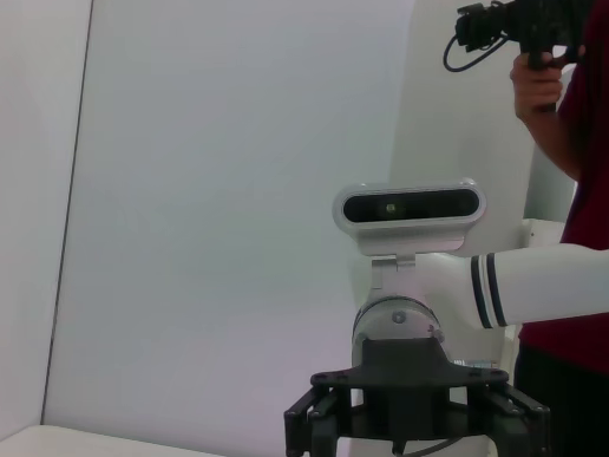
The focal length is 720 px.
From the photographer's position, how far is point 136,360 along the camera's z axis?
0.858 metres

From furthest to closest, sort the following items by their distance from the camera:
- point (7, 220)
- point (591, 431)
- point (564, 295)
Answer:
point (591, 431) > point (7, 220) > point (564, 295)

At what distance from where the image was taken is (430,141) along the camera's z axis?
5.623 ft

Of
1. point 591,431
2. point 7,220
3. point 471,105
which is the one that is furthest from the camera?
point 471,105

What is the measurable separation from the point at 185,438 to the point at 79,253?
0.841 ft

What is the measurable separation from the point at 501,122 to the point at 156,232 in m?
1.093

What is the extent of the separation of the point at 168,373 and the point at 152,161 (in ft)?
0.834

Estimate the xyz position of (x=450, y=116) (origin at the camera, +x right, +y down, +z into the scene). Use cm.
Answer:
(34.3, -26.4, 171.0)

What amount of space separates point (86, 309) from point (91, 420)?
137 mm

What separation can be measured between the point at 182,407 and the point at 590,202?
26.44 inches

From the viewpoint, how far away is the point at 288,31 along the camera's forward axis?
0.828 metres

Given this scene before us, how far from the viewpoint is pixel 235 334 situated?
33.46 inches

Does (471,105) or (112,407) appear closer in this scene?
(112,407)

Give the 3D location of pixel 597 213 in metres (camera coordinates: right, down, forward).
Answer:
(0.432, -0.022, 1.077)

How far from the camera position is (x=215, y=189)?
2.750 ft

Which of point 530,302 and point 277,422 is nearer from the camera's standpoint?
point 530,302

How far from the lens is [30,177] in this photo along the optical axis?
769mm

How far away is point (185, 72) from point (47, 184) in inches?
7.93

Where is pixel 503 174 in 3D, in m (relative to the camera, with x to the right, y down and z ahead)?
(0.465, -0.127, 1.699)

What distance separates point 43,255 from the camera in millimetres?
814

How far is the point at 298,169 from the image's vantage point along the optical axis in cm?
83.2

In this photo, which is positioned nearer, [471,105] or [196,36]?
[196,36]

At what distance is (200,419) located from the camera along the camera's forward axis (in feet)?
2.823
